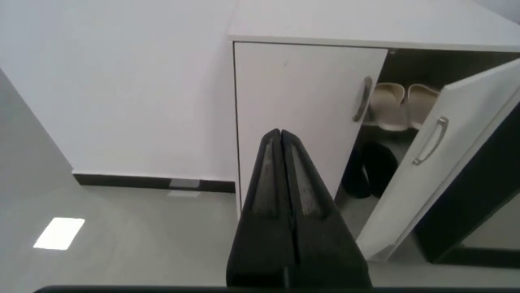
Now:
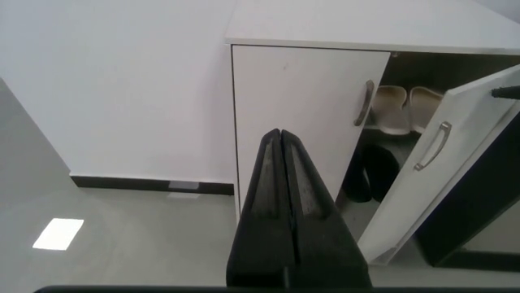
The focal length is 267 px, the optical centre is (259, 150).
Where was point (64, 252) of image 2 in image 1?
[65, 252]
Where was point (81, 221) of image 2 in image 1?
[82, 221]
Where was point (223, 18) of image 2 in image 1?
[224, 17]
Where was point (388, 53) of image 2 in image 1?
[386, 50]
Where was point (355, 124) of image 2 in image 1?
[354, 120]
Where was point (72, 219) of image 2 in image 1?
[73, 218]
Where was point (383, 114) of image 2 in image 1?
[381, 111]
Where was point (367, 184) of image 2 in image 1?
[366, 180]
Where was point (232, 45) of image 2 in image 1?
[234, 42]
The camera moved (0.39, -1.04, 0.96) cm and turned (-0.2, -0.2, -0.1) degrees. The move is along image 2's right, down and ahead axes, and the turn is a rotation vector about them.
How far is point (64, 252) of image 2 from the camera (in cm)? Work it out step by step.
Match in image 1: (65, 252)
Lens distortion: small
Without the rotation = (65, 252) rotated by (0.2, 0.2, 0.1) degrees = (66, 250)
Parallax in x = 66 - 64 = 2 px, too small to triangulate
Estimated depth ~ 90.3 cm
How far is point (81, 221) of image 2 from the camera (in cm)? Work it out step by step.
Match in image 1: (82, 221)
Lens distortion: small
Without the rotation = (82, 221) rotated by (0.2, 0.2, 0.1) degrees = (83, 220)
Parallax in x = 83 - 81 = 2 px, too small to triangulate
Estimated depth ~ 97.0 cm
